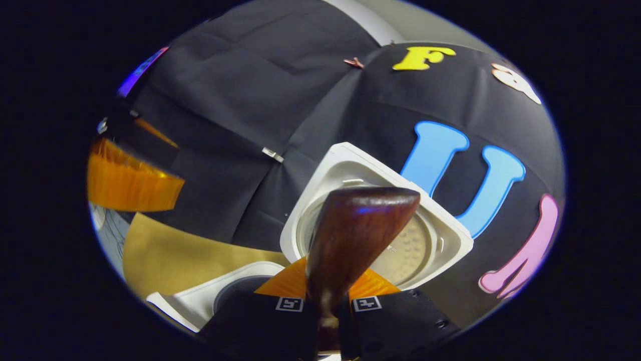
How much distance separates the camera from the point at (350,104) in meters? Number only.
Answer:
0.286
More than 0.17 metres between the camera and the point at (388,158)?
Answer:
yes
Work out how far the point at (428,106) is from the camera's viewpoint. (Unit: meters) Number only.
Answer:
0.235
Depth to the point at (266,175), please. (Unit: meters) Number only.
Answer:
0.395
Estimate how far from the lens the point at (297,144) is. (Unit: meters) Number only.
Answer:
0.347
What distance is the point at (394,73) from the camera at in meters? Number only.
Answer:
0.241
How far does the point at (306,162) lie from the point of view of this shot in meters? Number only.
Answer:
0.352
